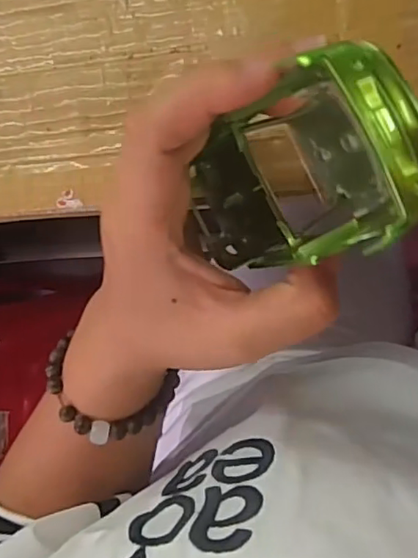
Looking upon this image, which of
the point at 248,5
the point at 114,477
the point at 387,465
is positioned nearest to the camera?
the point at 387,465

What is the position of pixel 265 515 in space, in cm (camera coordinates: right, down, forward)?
(1.8, 7.8, 20.4)

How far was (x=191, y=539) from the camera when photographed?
201 mm

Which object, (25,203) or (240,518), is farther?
(25,203)

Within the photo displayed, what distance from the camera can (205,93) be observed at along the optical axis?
15.2 centimetres

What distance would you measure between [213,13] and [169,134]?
130 mm

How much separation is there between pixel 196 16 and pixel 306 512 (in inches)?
8.31

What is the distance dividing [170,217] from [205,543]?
10.8cm

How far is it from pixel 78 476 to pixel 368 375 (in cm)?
16.1

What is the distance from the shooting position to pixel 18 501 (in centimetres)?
30.3

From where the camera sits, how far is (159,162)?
16.3cm

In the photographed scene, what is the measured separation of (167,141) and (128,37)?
13.2 cm

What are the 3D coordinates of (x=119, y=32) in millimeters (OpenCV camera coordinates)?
(-44, -119, 262)

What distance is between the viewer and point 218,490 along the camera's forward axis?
0.219m

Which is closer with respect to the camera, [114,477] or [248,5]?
[248,5]

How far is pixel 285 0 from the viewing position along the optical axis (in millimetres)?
252

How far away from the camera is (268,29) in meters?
0.253

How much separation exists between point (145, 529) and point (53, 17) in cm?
23.1

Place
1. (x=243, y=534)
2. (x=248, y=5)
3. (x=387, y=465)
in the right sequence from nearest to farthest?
1. (x=243, y=534)
2. (x=387, y=465)
3. (x=248, y=5)

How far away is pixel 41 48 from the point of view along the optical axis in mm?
269

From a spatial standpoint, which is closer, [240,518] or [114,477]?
[240,518]

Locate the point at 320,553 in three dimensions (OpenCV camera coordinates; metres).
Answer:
(0.034, 0.085, 0.193)

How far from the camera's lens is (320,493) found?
21.3 centimetres
